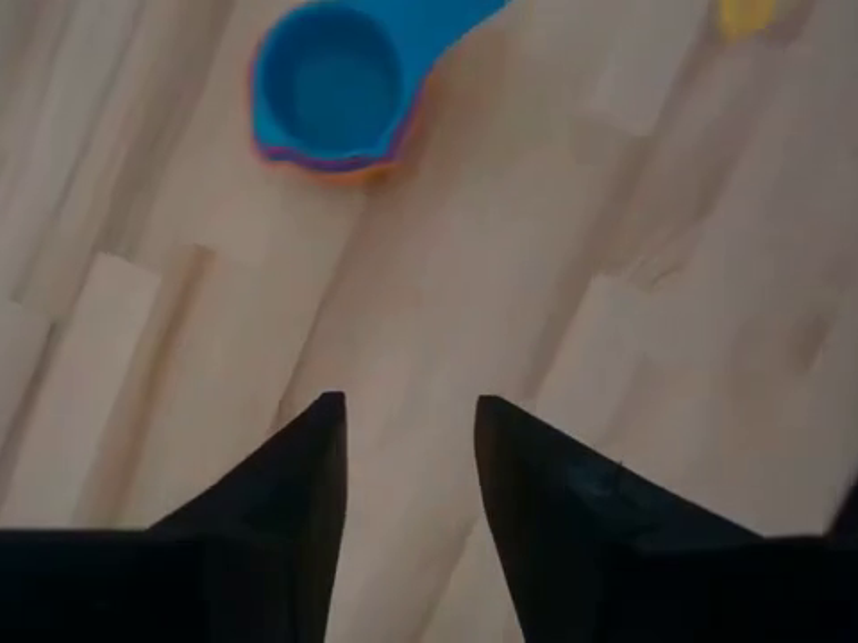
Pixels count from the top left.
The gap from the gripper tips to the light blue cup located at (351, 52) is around 9.1 in.
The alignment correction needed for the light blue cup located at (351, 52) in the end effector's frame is 0.8 in left and 3.4 in up.
